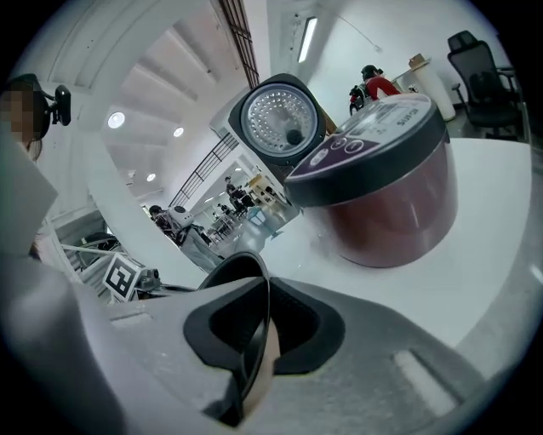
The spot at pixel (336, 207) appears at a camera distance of 0.115 metres.
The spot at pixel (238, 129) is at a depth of 0.328 metres.
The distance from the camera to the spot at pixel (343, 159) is 0.086 metres.
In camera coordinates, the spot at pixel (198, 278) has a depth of 0.917 metres.
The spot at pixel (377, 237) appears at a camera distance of 0.109 metres.
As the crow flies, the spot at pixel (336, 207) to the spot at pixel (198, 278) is 1.164 metres.
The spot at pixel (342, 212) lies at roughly 0.115 metres from the camera.
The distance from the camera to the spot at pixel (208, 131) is 5.209 metres.
